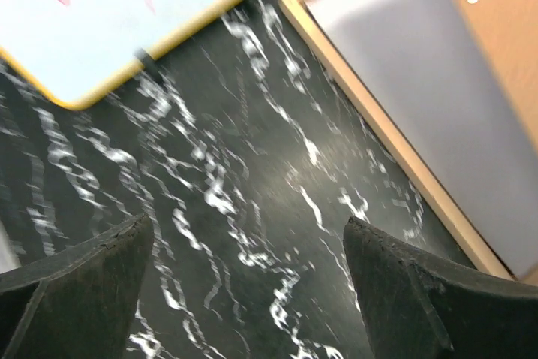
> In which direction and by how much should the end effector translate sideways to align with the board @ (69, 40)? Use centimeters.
left: 19.8 cm
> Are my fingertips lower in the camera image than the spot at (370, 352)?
no
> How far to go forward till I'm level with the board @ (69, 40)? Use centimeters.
26.1 cm
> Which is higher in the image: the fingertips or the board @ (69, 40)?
the board @ (69, 40)
